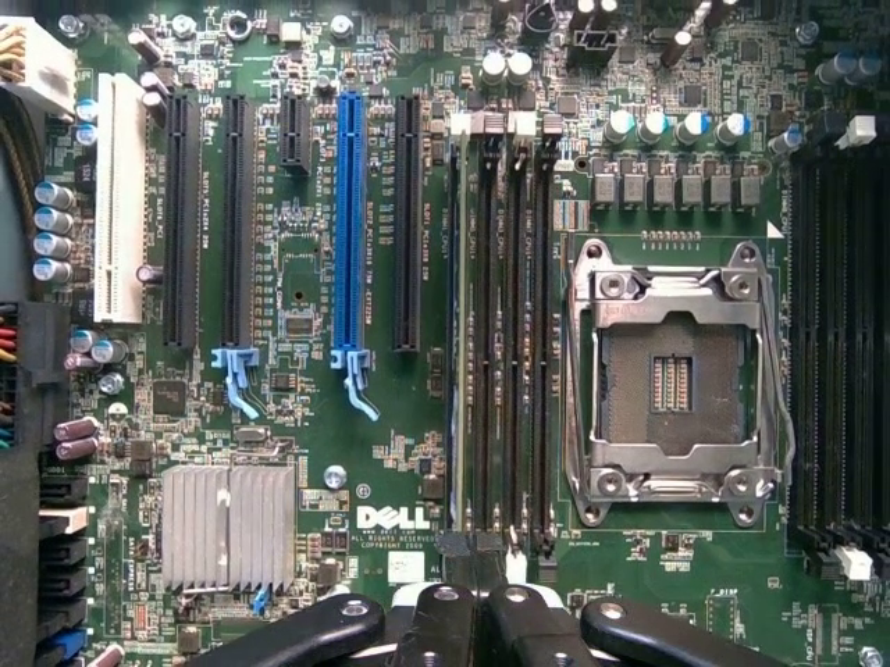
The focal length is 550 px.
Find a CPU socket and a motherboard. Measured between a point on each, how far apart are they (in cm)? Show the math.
CPU socket: pixel (669, 399), depth ≈ 19.8 cm
Motherboard: pixel (424, 278), depth ≈ 20.0 cm
Offset in the image plane ≈ 9.9 cm
Depth offset = 20.0 − 19.8 = 0.2 cm
Total distance = √(offset in the image plane² + depth offset²) = √(9.9² + 0.2²) = 9.9 cm
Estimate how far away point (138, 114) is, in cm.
19.5
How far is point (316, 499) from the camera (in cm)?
19.9
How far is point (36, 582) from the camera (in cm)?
17.5
